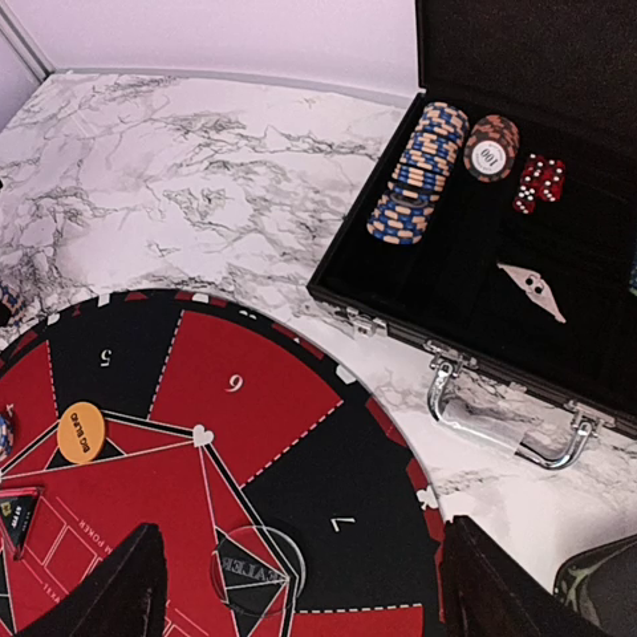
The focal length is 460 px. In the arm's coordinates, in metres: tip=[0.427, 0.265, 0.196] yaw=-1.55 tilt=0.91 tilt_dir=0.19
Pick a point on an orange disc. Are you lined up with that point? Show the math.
Orange disc: pixel (81, 431)
Going straight down, the gripper lands at: (367, 527)
Gap right in the picture ≈ -0.214 m
Gap up in the picture ≈ 0.064 m
Picture right, in the arm's axes = (cos(yaw), sin(yaw)) = (cos(-1.55), sin(-1.55)) = (0.021, -1.000)
Picture up, in the arm's axes = (-sin(yaw), cos(yaw)) = (1.000, 0.021)
Move = gap right × picture right + gap up × picture up = -0.214 × (0.021, -1.000) + 0.064 × (1.000, 0.021) = (0.060, 0.215) m
Goal = tip + move = (0.427, 0.265) + (0.060, 0.215) = (0.487, 0.480) m
Length of the move = √(0.060² + 0.215²) = 0.223 m
Lined up (within 0.02 m)? 0.223 ≥ 0.02, so no
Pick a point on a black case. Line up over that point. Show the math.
Black case: pixel (616, 89)
Going straight down, the gripper lands at: (367, 527)
Gap right in the picture ≈ 0.212 m
Gap up in the picture ≈ 0.257 m
Picture right, in the arm's axes = (cos(yaw), sin(yaw)) = (cos(-1.55), sin(-1.55)) = (0.021, -1.000)
Picture up, in the arm's axes = (-sin(yaw), cos(yaw)) = (1.000, 0.021)
Move = gap right × picture right + gap up × picture up = 0.212 × (0.021, -1.000) + 0.257 × (1.000, 0.021) = (0.261, -0.207) m
Goal = tip + move = (0.427, 0.265) + (0.261, -0.207) = (0.688, 0.058) m
Length of the move = √(0.261² + (-0.207)²) = 0.333 m
Already lined up (within 0.02 m)? 0.333 ≥ 0.02, so no
